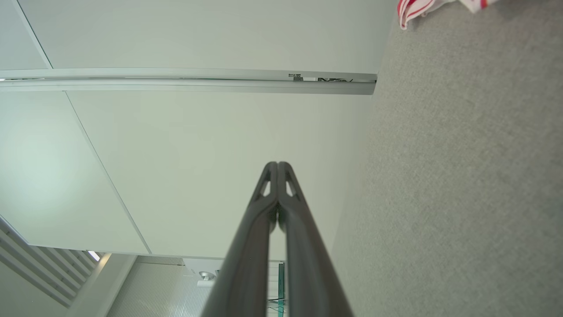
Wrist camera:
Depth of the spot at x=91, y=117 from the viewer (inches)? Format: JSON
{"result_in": 29.0}
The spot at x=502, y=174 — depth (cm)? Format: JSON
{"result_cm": 13.5}
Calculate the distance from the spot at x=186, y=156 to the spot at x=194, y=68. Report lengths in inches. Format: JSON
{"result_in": 13.3}
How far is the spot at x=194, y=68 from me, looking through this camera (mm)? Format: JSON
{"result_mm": 634}
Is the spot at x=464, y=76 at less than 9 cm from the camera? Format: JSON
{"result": false}
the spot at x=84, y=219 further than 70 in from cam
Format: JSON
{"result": false}
